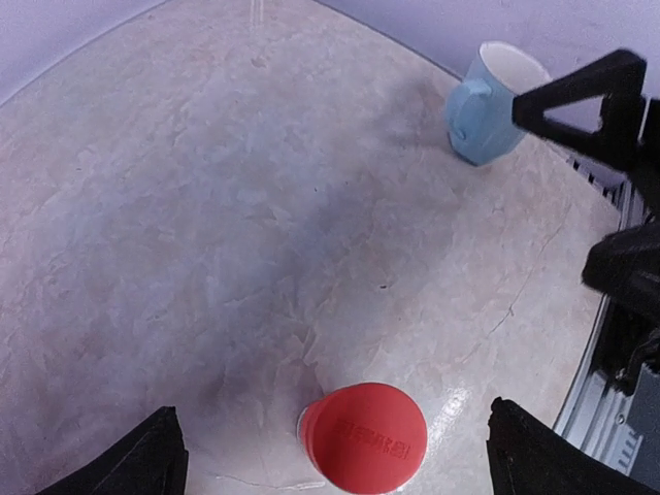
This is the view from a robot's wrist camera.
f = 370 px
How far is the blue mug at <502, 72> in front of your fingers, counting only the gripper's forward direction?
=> 25.1 cm
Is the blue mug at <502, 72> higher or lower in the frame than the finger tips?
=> higher
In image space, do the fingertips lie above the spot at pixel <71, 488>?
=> yes
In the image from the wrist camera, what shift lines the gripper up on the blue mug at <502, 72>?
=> 15.2 cm to the right, 10.7 cm up
